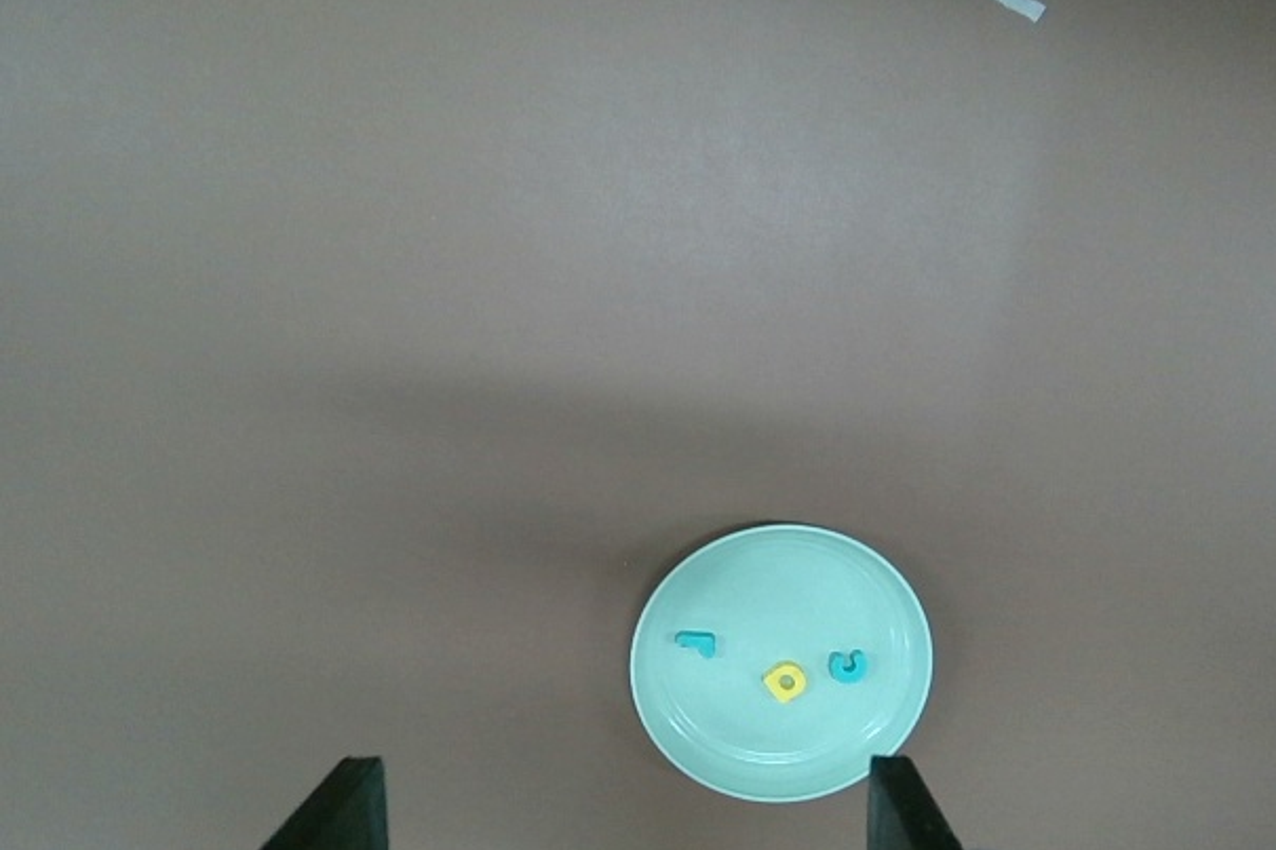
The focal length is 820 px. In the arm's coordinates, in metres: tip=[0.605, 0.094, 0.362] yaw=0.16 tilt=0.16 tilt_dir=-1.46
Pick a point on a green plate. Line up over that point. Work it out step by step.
Green plate: pixel (718, 741)
Spot straight below the gripper: (669, 418)
Error right in the picture ≈ 0.030 m
Error up in the picture ≈ -0.223 m
Picture right, in the arm's axes = (cos(yaw), sin(yaw)) = (cos(0.16), sin(0.16)) = (0.987, 0.159)
Picture up, in the arm's axes = (-sin(yaw), cos(yaw)) = (-0.159, 0.987)
Move = error right × picture right + error up × picture up = 0.030 × (0.987, 0.159) + (-0.223) × (-0.159, 0.987) = (0.065, -0.215) m
New position = tip + move = (0.605, 0.094) + (0.065, -0.215) = (0.670, -0.121) m
Length of the move = √(0.065² + (-0.215)²) = 0.225 m
Lined up to begin with (within 0.02 m)? 0.225 ≥ 0.02, so no
